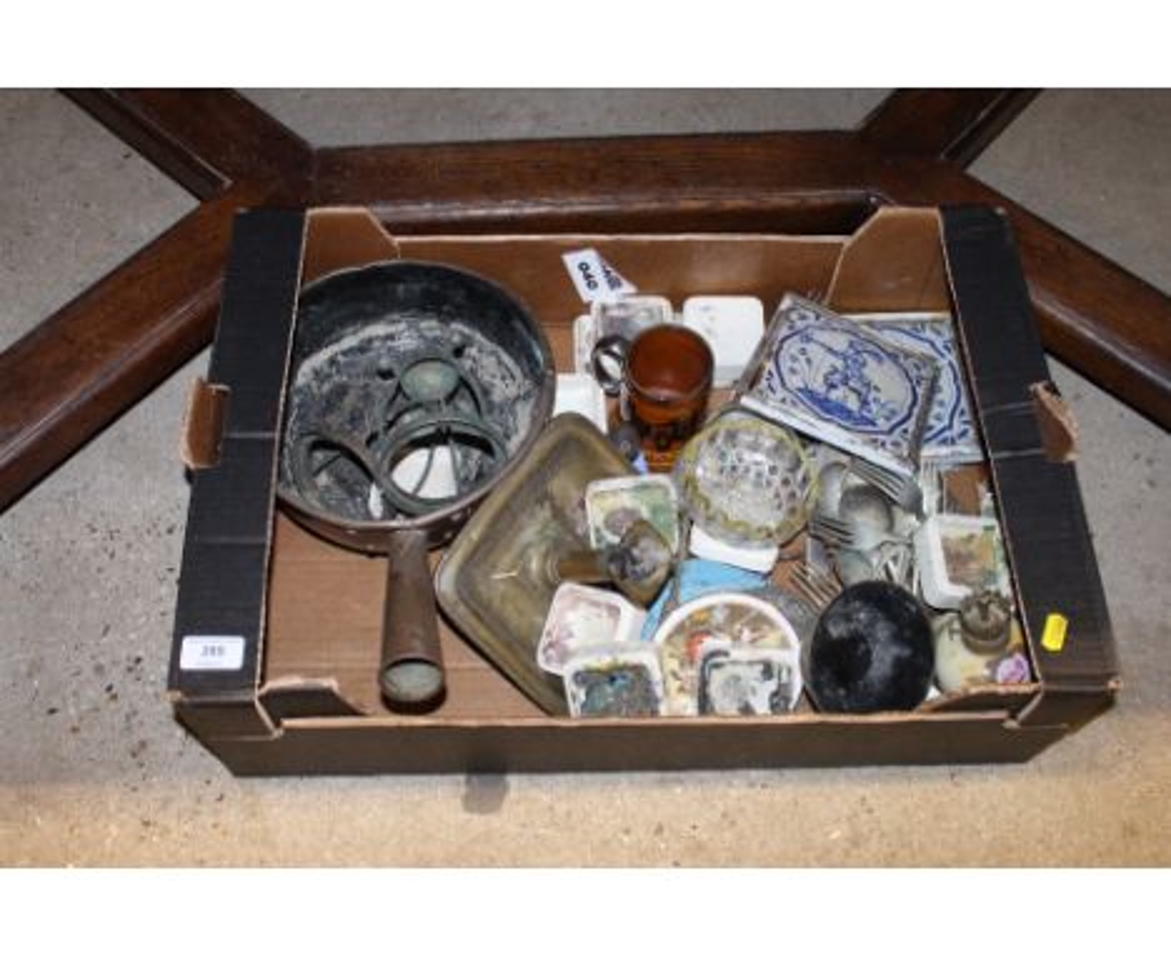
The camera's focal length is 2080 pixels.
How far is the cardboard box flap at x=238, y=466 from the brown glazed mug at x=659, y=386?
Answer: Estimated: 28 centimetres.
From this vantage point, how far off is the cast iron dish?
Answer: Roughly 136 centimetres from the viewpoint.
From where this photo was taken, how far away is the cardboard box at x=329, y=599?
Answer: Roughly 139 centimetres.
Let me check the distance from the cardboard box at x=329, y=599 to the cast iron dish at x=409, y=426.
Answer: Around 13 centimetres, point to point.
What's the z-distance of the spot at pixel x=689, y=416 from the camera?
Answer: 137 centimetres from the camera.
